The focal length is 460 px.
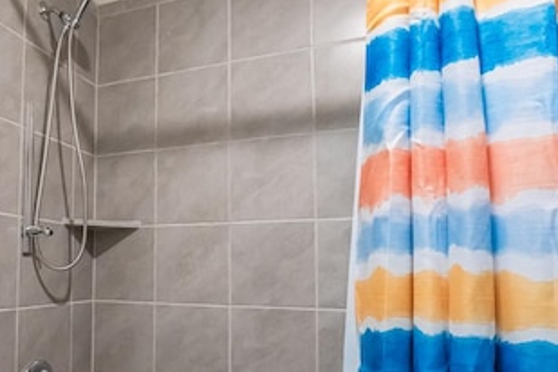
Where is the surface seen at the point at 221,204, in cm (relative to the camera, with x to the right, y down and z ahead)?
(-22, 7, 163)

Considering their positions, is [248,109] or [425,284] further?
[248,109]

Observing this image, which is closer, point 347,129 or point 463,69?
point 463,69

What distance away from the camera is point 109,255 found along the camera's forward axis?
5.48 ft

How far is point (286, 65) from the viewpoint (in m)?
1.68

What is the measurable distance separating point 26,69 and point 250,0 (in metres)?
0.82

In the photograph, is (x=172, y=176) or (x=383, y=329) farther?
(x=172, y=176)

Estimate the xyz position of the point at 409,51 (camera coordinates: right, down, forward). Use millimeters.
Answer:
(198, -215, 865)

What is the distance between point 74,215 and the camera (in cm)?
159

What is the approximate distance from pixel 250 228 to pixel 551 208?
0.98m

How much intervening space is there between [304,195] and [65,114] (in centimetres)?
89

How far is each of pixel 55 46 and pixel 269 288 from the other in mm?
1129

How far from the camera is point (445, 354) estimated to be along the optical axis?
75 centimetres

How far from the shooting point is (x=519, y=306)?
74 cm

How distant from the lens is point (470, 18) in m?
0.84

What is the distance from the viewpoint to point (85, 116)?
172 centimetres

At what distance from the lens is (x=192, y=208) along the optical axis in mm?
1643

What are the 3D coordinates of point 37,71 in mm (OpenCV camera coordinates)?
(-806, -381, 1437)

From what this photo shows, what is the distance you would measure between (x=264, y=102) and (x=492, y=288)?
3.56 feet

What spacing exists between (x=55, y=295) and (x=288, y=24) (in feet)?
4.05

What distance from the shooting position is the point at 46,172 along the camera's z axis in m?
1.42
